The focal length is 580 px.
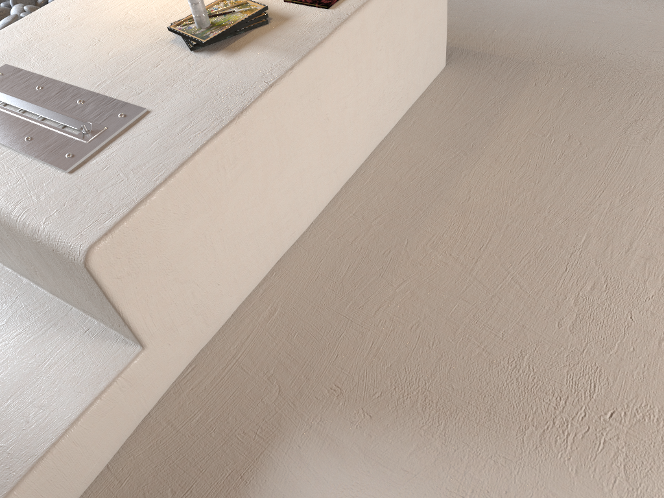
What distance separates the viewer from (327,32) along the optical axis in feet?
5.97

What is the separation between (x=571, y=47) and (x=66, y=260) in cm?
232

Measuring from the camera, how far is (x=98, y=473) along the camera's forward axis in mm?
1556

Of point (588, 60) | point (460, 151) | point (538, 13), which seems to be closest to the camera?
point (460, 151)

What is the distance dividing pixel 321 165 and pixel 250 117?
0.45m

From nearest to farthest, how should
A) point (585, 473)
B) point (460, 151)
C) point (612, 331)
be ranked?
point (585, 473)
point (612, 331)
point (460, 151)

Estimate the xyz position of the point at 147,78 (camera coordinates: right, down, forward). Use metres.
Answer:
(-0.57, -0.53, 1.79)

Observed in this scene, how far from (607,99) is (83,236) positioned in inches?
80.3

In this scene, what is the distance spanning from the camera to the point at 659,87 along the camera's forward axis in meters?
2.33

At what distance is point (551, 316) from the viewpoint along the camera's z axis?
66.4 inches

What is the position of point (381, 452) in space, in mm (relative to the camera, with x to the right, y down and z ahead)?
(128, 530, 1486)

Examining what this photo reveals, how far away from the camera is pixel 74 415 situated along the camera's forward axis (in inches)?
57.1

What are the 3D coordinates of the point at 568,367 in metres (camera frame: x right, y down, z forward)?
(0.65, 0.33, 1.57)

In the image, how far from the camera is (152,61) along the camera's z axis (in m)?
1.86

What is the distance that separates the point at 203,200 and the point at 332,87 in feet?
2.07

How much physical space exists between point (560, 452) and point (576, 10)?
89.3 inches

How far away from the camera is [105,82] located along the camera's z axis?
1810 millimetres

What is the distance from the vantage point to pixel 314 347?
173cm

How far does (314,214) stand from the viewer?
209cm

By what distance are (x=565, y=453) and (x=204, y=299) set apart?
3.48 feet

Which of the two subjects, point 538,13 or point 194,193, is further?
point 538,13

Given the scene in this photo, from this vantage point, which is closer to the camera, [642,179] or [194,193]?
[194,193]

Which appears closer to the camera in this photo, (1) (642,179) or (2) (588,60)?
(1) (642,179)
